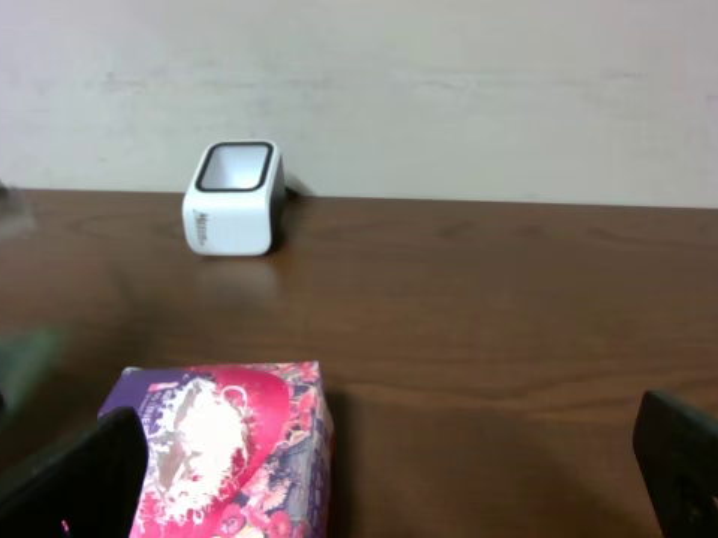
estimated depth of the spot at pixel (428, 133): 56.6 cm.
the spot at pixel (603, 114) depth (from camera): 52.2 cm.
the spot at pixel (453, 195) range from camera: 59.8 cm.
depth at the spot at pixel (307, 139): 59.4 cm.
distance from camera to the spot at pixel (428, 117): 55.6 cm.
